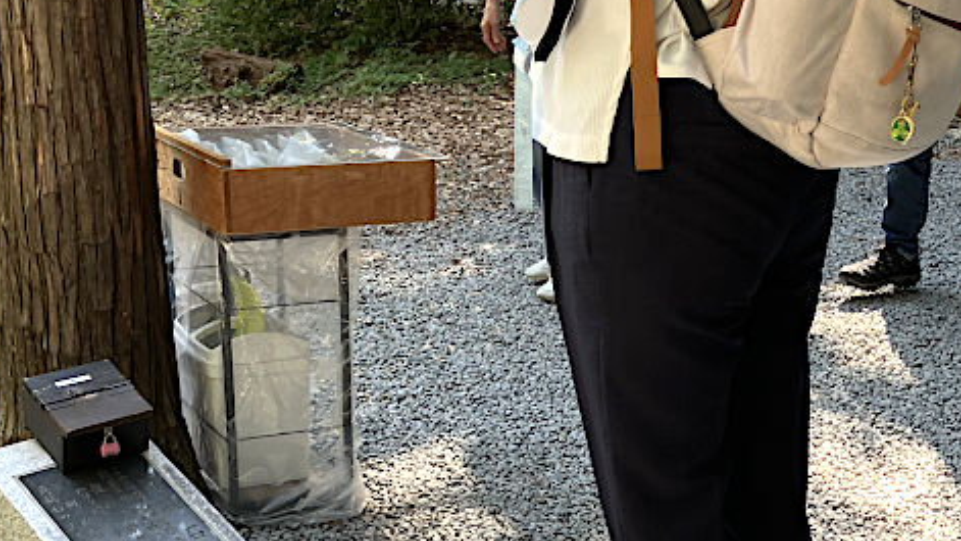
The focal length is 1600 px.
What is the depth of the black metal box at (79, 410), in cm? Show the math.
Opposite edges: (28, 433), (149, 404)
Actual size ≈ 25.5 cm
Apparent size = √((149 - 28)² + (433 - 404)²) = 124 px
Depth = focal length · actual size / apparent size = 1600 · 25.5 / 124 = 329.0 cm
